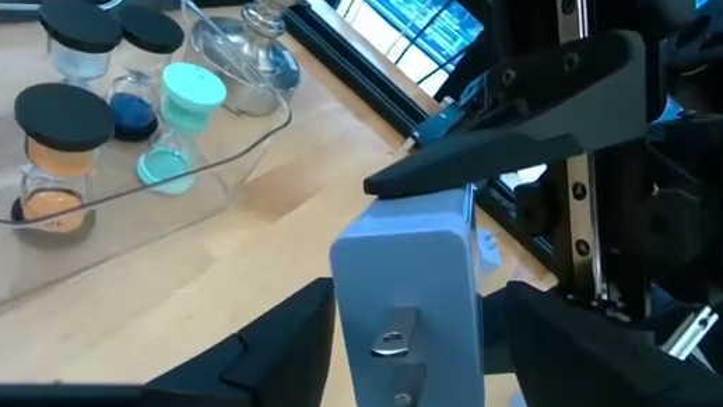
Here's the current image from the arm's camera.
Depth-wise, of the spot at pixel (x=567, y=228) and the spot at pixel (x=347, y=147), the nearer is the spot at pixel (x=567, y=228).
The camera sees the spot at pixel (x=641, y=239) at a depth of 15 cm.
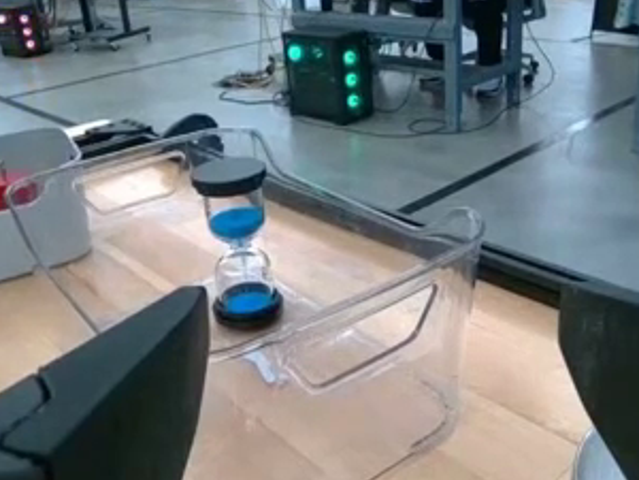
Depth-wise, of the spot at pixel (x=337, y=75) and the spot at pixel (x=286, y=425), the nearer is the spot at pixel (x=286, y=425).
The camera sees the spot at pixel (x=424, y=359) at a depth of 40 cm.
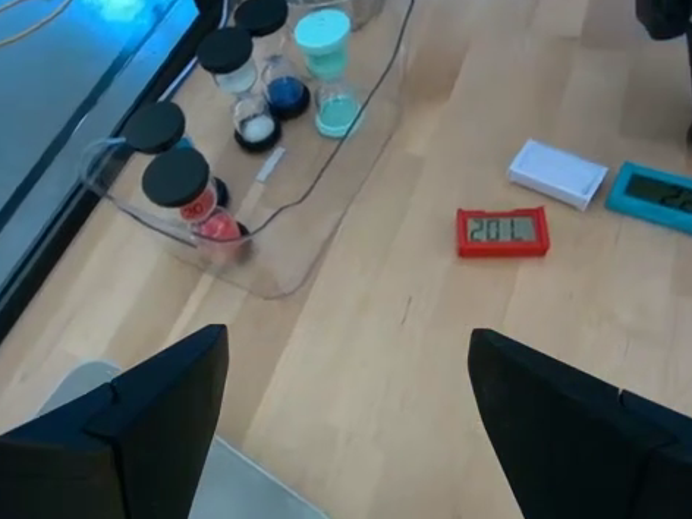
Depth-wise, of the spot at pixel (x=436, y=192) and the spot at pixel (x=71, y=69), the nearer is the spot at pixel (x=436, y=192).
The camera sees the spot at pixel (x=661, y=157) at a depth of 39 cm.
